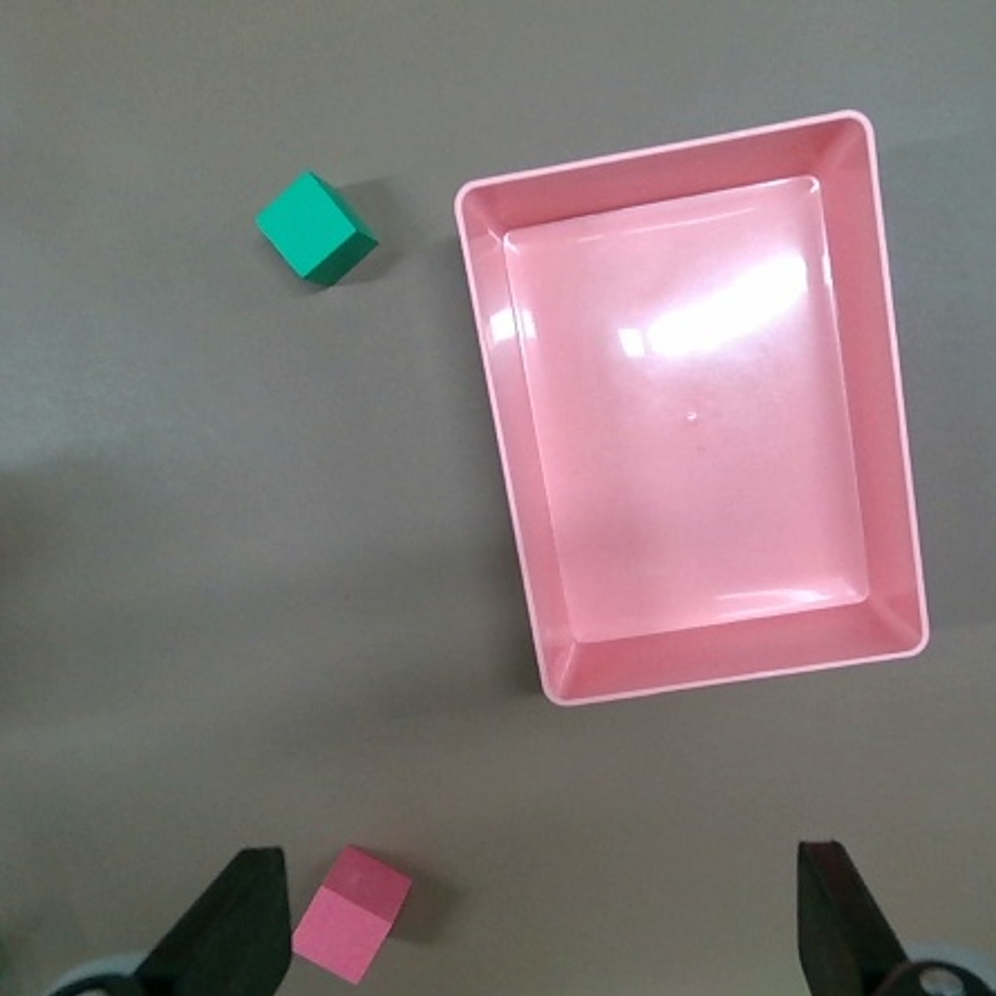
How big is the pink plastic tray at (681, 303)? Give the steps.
Physical span ≈ 32.5 cm
Edge pixels: (661, 149), (742, 676)
Span in the image = √((742 − 661)² + (676 − 149)²) = 533 px
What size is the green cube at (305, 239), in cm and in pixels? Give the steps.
Physical span ≈ 5.4 cm
Edge pixels: (284, 259), (346, 204)
Span in the image = √((346 − 284)² + (259 − 204)²) = 83 px
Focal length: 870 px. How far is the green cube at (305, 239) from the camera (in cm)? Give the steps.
Depth = focal length × physical span ÷ span in the image = 870 × 5.4 ÷ 83 = 56.6 cm
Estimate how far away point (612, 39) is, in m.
0.565
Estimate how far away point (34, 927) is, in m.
0.711
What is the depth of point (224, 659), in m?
0.659
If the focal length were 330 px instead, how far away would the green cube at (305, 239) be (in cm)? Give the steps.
Depth = focal length × physical span ÷ span in the image = 330 × 5.4 ÷ 83 = 21.5 cm
